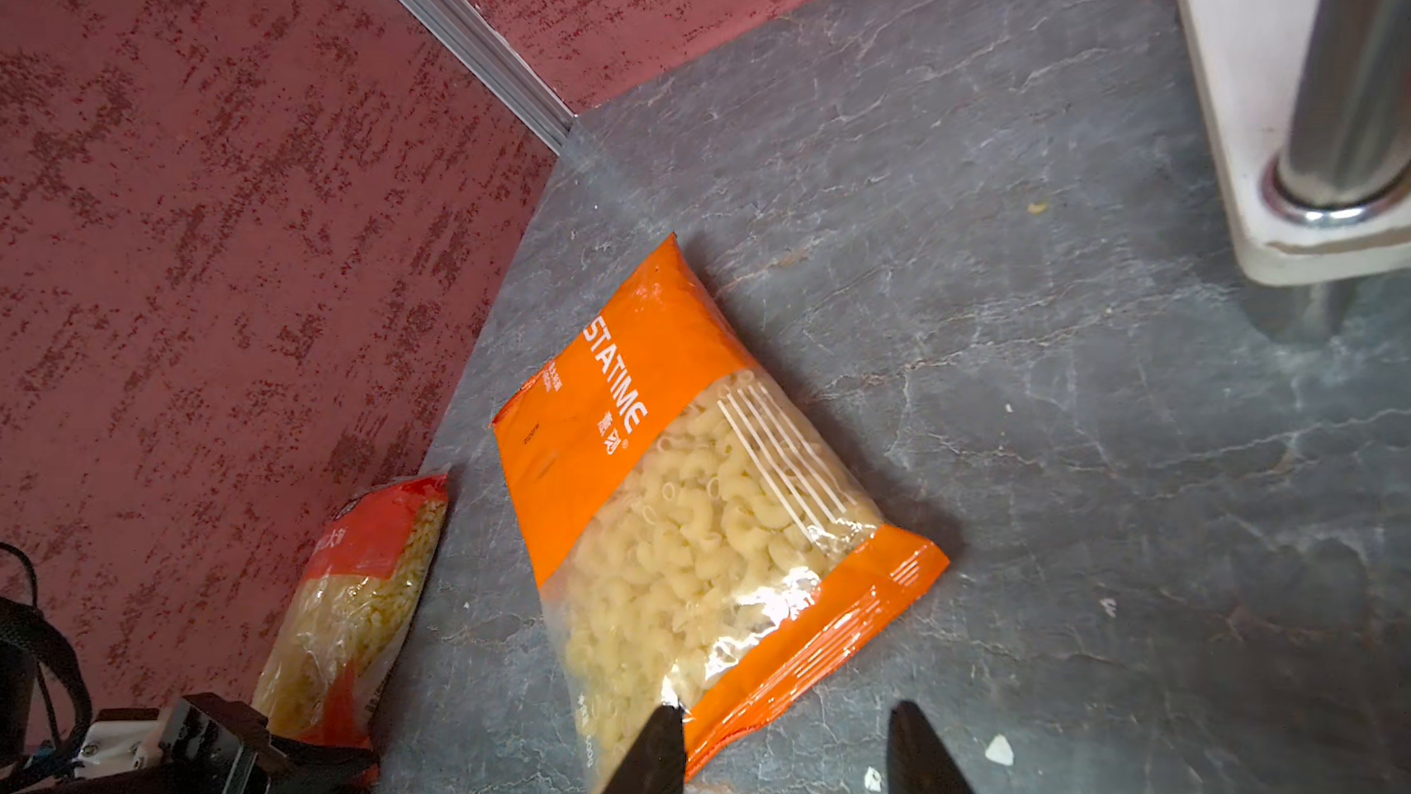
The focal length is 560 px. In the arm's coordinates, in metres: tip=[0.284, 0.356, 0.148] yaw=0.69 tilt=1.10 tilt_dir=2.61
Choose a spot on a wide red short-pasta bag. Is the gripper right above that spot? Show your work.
Wide red short-pasta bag: at (722, 566)
Going straight down, the gripper lands at: (989, 750)
Offset right in the picture: about -0.090 m
Offset up in the picture: about 0.067 m
Picture right, in the arm's axes = (cos(yaw), sin(yaw)) = (cos(0.69), sin(0.69)) = (0.771, 0.637)
Picture up, in the arm's axes = (-sin(yaw), cos(yaw)) = (-0.637, 0.771)
Move = offset right * picture right + offset up * picture up = -0.090 * (0.771, 0.637) + 0.067 * (-0.637, 0.771) = (-0.112, -0.006) m
Target = tip + move = (0.284, 0.356) + (-0.112, -0.006) = (0.172, 0.350) m
Distance to move = sqrt((-0.112)^2 + (-0.006)^2) = 0.112 m
Lined up (within 0.02 m)? 0.112 >= 0.02, so no
